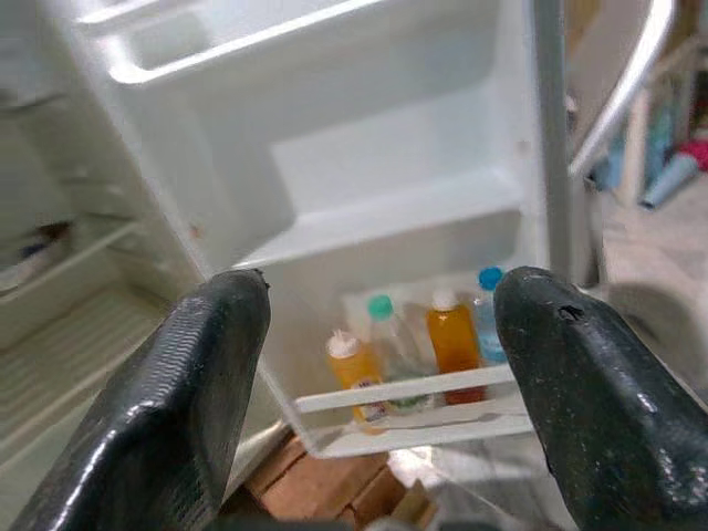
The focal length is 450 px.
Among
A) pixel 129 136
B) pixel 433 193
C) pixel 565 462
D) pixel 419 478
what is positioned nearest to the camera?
pixel 565 462

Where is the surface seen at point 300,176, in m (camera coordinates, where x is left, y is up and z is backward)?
(0.066, 0.100, -0.511)

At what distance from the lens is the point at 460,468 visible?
89.1 centimetres

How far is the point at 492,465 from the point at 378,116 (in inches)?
28.78

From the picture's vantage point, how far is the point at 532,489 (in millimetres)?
826

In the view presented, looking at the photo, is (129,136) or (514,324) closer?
(514,324)

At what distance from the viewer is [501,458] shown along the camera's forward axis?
0.885 m

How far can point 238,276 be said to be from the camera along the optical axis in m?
0.094

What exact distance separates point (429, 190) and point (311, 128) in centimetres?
14.4

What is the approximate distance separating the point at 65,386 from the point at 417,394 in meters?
0.496

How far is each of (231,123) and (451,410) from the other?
462mm

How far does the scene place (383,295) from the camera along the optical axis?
575mm

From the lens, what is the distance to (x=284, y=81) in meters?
0.436

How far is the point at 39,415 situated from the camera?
0.590 meters

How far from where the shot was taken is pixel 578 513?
0.071m

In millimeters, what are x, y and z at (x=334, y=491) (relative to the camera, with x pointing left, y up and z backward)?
(38, -374, -731)

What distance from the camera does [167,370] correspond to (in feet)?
0.202

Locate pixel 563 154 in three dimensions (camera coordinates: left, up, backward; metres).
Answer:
(-0.184, 0.098, -0.398)

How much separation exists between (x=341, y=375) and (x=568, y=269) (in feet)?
1.042

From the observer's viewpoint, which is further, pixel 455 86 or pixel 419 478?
pixel 419 478

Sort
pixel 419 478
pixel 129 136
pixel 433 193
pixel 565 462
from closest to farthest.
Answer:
pixel 565 462
pixel 129 136
pixel 433 193
pixel 419 478

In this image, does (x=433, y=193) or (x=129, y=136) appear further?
(x=433, y=193)
